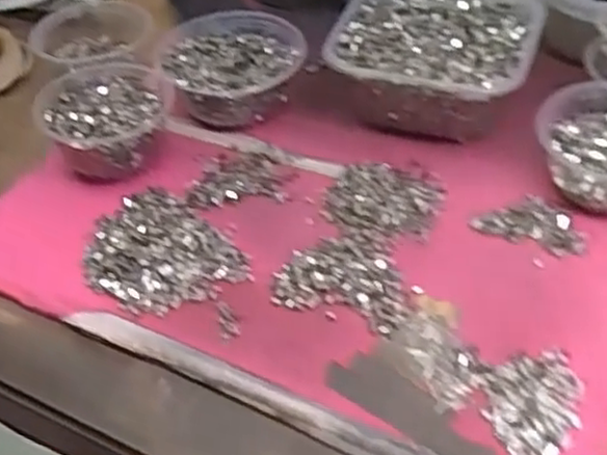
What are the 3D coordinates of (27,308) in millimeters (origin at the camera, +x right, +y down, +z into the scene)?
(-207, 61, 597)

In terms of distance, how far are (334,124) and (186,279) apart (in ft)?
0.721

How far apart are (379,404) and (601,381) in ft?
0.490

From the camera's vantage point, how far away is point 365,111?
27.90 inches

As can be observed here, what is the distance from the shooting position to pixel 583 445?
1.596ft

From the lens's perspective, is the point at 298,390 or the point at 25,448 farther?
the point at 298,390

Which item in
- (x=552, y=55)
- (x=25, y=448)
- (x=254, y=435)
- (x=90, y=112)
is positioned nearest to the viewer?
(x=25, y=448)

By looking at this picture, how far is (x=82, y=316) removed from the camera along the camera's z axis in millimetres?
576

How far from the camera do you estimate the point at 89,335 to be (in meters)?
0.574

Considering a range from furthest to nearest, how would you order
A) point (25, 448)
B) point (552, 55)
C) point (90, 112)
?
point (552, 55)
point (90, 112)
point (25, 448)

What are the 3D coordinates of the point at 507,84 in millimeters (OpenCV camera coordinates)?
(167, -117, 642)

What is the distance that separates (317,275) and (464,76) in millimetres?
223

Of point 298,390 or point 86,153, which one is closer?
point 298,390

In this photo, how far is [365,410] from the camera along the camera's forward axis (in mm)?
511

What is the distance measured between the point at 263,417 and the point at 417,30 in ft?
1.291

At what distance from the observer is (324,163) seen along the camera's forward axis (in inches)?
26.97

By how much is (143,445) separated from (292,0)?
21.59 inches

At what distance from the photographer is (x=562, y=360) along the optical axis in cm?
52.6

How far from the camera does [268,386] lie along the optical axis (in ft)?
1.730

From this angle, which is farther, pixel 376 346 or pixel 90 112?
pixel 90 112

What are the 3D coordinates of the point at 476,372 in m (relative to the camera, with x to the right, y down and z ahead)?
(0.116, 0.097, 0.524)

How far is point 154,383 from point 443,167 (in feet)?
0.964

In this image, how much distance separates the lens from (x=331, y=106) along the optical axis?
0.733 metres
